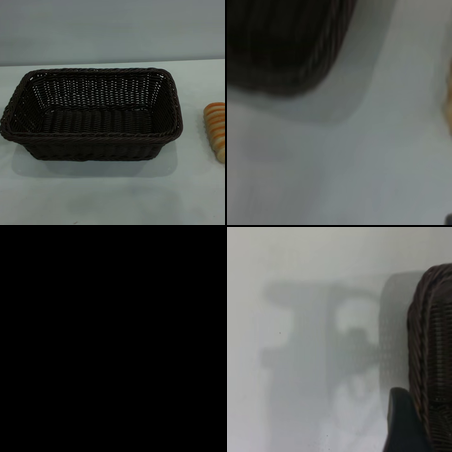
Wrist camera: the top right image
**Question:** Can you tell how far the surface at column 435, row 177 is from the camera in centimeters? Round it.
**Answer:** 39

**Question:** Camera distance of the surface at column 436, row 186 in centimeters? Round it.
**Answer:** 39

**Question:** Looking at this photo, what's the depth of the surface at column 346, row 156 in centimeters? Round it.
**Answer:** 41

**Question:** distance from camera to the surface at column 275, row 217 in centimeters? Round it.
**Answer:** 41

